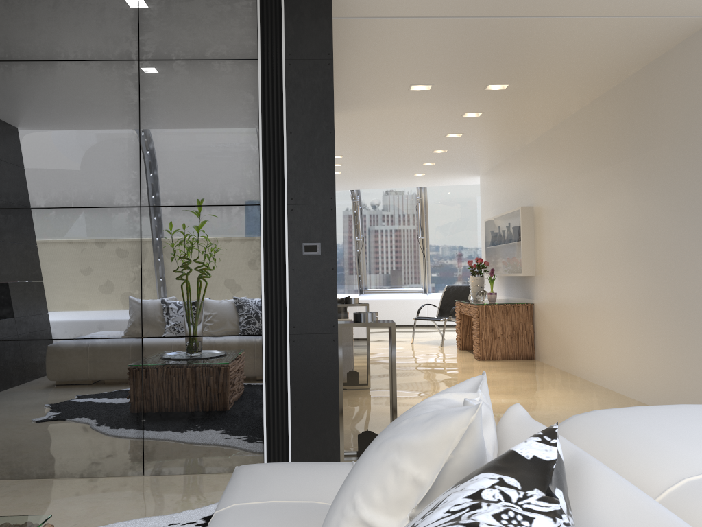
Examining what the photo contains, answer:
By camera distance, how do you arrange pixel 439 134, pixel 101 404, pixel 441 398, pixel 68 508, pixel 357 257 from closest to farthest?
pixel 441 398
pixel 68 508
pixel 101 404
pixel 439 134
pixel 357 257

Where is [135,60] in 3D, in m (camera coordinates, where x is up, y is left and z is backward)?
(1.21, 1.29, -3.63)

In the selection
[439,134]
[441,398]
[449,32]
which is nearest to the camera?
[441,398]

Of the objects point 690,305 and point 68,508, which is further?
point 690,305

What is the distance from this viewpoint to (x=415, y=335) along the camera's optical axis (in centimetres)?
1164

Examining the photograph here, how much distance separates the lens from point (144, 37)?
3636 mm

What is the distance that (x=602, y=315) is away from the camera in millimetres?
6077

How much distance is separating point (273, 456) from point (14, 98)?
262 cm

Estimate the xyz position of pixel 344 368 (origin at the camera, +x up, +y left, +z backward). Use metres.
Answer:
(-0.63, 0.04, -3.69)

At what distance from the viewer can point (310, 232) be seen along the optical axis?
3647 mm

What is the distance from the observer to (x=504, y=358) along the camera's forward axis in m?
8.08

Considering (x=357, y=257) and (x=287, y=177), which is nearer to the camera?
(x=287, y=177)

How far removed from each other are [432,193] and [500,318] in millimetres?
5545

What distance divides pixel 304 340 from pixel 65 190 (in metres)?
1.67

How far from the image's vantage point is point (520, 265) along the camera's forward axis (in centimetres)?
813

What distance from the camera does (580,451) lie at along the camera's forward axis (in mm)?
1043

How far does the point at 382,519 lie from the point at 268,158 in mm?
2909

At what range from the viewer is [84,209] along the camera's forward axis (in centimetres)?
360

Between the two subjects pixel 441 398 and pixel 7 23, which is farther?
pixel 7 23

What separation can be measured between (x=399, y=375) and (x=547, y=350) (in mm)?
2017

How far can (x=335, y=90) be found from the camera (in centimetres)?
571

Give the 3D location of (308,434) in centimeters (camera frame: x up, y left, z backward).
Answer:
(-102, 25, -362)

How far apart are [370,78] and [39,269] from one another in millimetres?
3175
